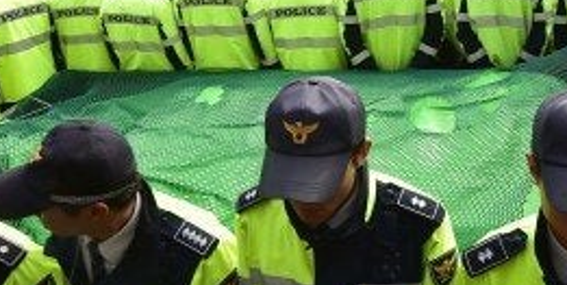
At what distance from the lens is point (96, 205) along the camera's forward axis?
243cm

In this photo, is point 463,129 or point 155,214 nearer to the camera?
point 155,214

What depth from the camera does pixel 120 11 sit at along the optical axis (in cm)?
569

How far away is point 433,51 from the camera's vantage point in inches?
210

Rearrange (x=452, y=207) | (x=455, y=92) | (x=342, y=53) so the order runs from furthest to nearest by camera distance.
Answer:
(x=342, y=53)
(x=455, y=92)
(x=452, y=207)

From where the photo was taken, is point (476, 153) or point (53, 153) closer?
point (53, 153)

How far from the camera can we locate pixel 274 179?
2314mm

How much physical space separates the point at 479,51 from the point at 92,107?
7.68ft

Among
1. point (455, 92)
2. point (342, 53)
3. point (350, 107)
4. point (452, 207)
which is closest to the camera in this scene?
point (350, 107)

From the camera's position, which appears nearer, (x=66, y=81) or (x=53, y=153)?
(x=53, y=153)

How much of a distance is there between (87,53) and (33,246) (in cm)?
333

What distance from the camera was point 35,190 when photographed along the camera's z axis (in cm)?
243

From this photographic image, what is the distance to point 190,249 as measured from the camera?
261 centimetres

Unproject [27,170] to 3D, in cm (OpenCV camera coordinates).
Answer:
(-71, 8, 246)

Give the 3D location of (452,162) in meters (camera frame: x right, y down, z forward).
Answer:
(0.74, 0.08, 3.68)

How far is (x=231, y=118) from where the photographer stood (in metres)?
4.53

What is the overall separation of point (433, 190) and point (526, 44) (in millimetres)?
2071

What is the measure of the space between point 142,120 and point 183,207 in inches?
78.8

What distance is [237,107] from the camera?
4685mm

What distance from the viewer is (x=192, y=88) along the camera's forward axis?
521 cm

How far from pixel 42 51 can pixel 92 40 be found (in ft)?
1.15

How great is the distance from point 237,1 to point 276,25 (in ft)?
1.12

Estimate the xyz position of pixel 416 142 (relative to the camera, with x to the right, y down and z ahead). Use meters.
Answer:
(0.61, 0.00, 3.89)
